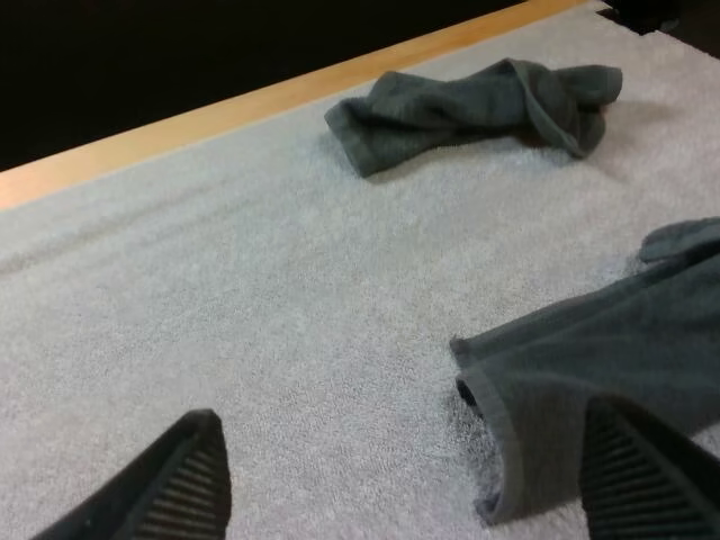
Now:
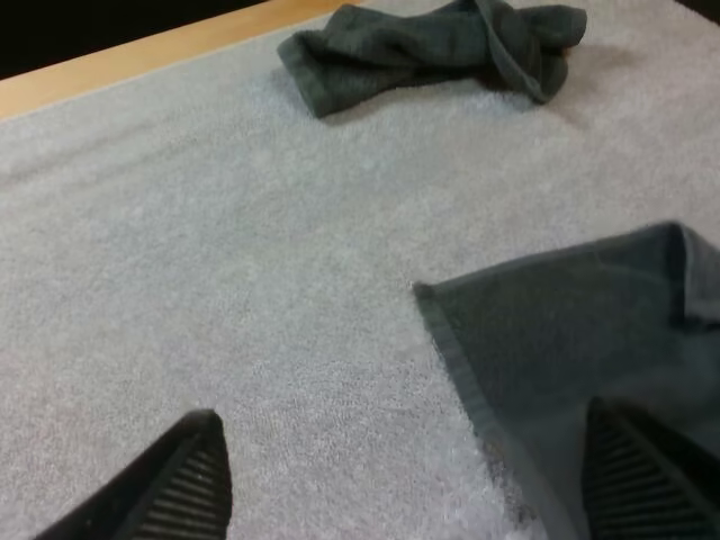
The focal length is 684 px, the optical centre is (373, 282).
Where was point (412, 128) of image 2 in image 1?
[453, 185]
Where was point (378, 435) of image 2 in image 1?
[423, 482]
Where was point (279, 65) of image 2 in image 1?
[326, 130]
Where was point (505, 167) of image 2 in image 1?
[545, 219]
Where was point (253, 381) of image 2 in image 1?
[301, 428]
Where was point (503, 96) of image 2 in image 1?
[542, 152]
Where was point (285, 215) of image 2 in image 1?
[331, 269]
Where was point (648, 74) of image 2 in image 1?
[686, 128]
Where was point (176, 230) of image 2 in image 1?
[229, 284]
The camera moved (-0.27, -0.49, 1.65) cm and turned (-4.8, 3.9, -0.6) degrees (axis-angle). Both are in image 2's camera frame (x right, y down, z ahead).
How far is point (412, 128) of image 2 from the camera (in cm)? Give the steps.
Same point in image 1: (453, 185)
Lens distortion: small
With the camera's turn undone = (453, 185) rotated by (4.8, -3.9, 0.6) degrees = (408, 127)
Shift in x = 408 - 412 = -4 px, too small to triangulate
Depth by eye ~ 56.3 cm
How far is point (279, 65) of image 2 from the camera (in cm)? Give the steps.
Same point in image 1: (326, 130)
Lens distortion: small
With the camera's turn undone = (326, 130) rotated by (4.8, -3.9, 0.6) degrees = (279, 66)
Shift in y = 66 - 65 = 1 px, too small to triangulate
Depth by eye ~ 61.2 cm
